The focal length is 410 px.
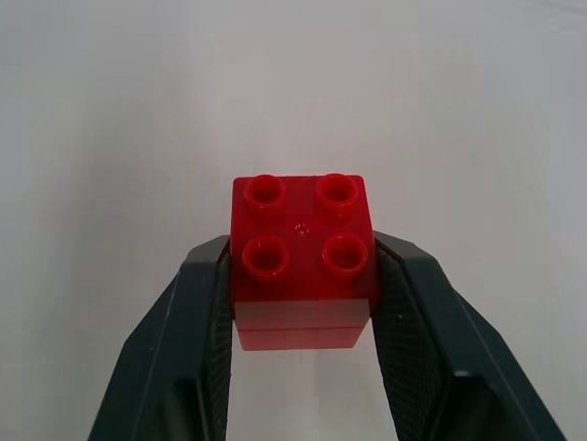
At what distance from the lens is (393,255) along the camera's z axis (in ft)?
0.257

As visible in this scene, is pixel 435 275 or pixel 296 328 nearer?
pixel 435 275

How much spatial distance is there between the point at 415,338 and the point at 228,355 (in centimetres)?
3.4

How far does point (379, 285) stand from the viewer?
0.268 ft

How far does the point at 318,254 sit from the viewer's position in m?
0.084

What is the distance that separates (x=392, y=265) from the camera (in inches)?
3.00

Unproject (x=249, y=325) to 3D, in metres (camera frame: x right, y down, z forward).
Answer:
(-0.010, 0.024, 0.092)

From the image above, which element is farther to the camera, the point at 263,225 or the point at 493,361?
the point at 263,225

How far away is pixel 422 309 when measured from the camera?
6.5 cm

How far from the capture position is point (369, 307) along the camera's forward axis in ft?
0.277

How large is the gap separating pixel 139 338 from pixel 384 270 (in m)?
0.046

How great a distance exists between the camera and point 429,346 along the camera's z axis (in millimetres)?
62

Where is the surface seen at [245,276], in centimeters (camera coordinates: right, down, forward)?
(-1.0, 1.1, 8.2)

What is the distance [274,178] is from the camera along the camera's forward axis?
0.089 metres

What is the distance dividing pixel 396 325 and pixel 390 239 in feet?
0.068

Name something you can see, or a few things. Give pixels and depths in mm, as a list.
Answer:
- red cube [302,260]: 84 mm

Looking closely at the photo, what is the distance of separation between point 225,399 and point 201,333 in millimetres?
18
